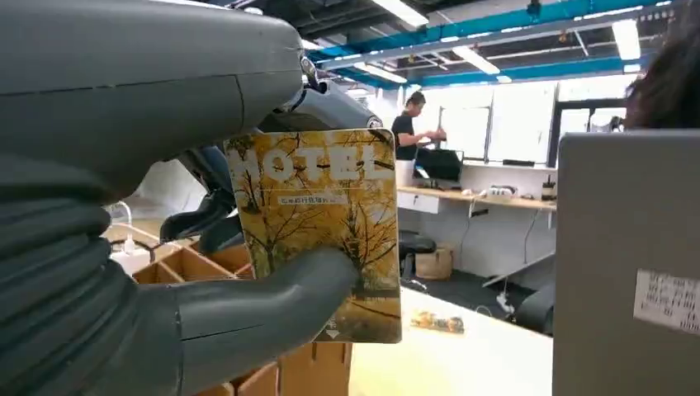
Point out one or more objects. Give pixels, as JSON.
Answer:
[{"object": "yellow tree-printed hotel card", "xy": [317, 232]}]

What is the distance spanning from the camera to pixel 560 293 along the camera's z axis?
203 millimetres
